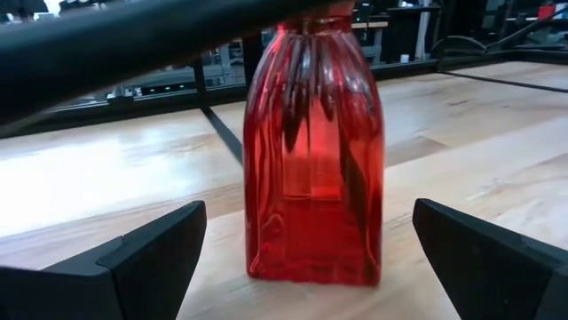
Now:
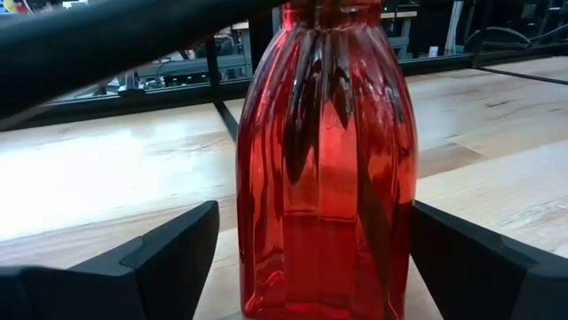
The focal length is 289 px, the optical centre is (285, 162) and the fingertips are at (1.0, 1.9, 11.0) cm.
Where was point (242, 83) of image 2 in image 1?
[228, 89]
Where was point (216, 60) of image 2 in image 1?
[201, 69]
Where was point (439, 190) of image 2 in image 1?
[411, 173]
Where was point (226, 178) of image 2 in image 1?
[220, 172]
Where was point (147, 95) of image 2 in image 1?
[136, 102]
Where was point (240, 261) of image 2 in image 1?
[246, 233]
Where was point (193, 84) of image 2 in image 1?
[180, 91]
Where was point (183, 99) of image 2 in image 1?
[171, 105]
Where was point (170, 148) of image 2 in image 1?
[163, 149]
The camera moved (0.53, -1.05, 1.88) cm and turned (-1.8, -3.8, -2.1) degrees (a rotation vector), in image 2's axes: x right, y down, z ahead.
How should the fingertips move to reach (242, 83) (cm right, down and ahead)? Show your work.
Match in image 1: (228, 89)
Lens distortion: small
With the camera's turn undone = (228, 89) rotated by (1.8, 3.8, 2.1) degrees = (250, 78)
Disparity in x = 250 - 242 = 8 px, too small to triangulate
Depth by eye ≈ 33.6 cm
Right of the camera = (x - centre x) × depth / focal length = (242 - 285) × 33.6 / 289 = -5.0 cm
Down from the camera = (y - centre y) × depth / focal length = (83 - 162) × 33.6 / 289 = -9.2 cm
From the fingertips = (right, down, depth) - fingertips = (-5.0, -9.2, 33.6) - (1.0, 1.9, 11.0) = (-6.0, -11.1, 22.6) cm
Between the fingers? no
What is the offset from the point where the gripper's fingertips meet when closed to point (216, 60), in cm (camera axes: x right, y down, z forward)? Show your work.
Match in image 1: (201, 69)
Lens distortion: small
With the camera's turn undone = (201, 69) rotated by (1.8, 3.8, 2.1) degrees = (224, 58)
Disparity in x = 224 - 216 = 8 px, too small to triangulate
Depth by eye ≈ 31.3 cm
Right of the camera = (x - centre x) × depth / focal length = (216 - 285) × 31.3 / 289 = -7.5 cm
Down from the camera = (y - centre y) × depth / focal length = (60 - 162) × 31.3 / 289 = -11.0 cm
From the fingertips = (right, down, depth) - fingertips = (-7.5, -11.0, 31.3) - (1.0, 1.9, 11.0) = (-8.5, -12.9, 20.3) cm
Between the fingers? no
